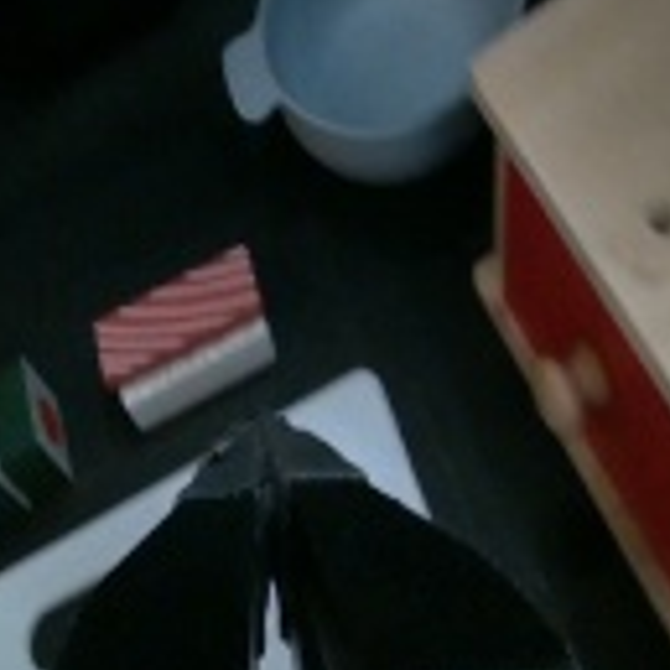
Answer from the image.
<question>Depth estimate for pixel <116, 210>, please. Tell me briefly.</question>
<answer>Maybe 42.2cm.</answer>
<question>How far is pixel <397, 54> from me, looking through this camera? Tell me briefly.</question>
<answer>I'd estimate 41.1cm.</answer>
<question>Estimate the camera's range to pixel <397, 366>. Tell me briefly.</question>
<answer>It's about 36.3cm away.</answer>
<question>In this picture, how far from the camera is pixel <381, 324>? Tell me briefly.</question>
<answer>Pixel <381, 324> sits about 37.2cm away.</answer>
